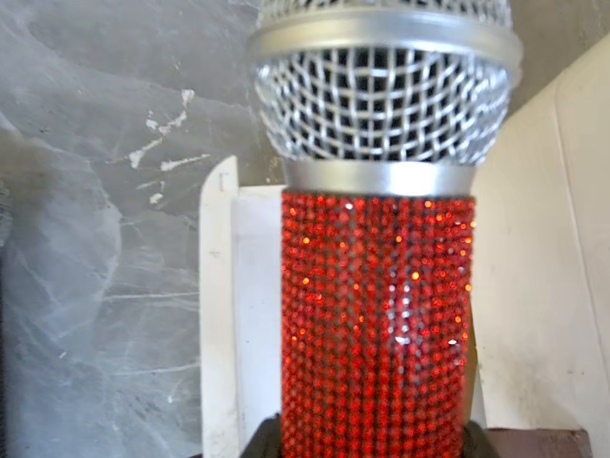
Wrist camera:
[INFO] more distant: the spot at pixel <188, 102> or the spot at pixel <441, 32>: The spot at pixel <188, 102>.
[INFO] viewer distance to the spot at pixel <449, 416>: 2.8 inches.
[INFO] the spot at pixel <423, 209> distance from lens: 2.6 inches.
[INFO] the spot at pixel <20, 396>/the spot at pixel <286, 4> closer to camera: The spot at pixel <286, 4>.
